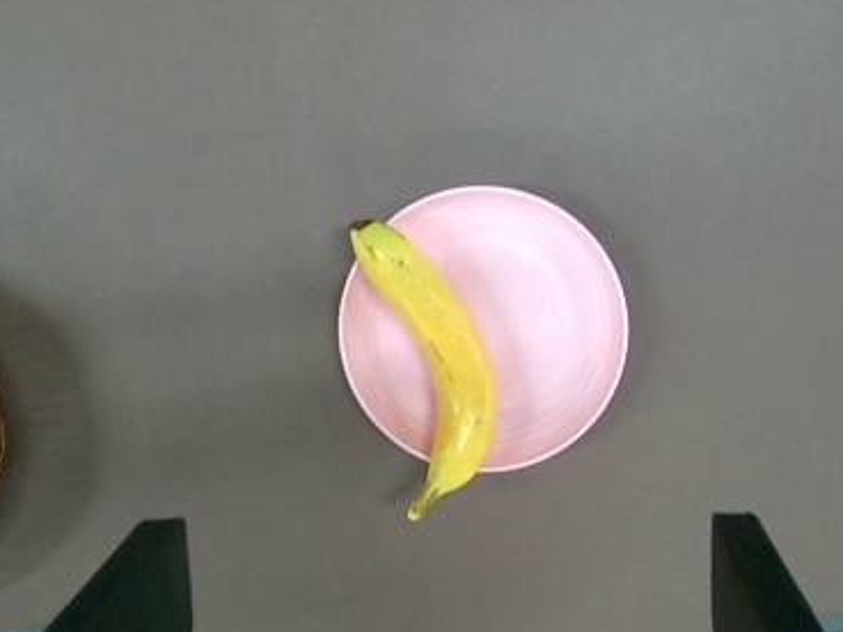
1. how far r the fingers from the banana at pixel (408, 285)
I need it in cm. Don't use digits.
forty-one centimetres
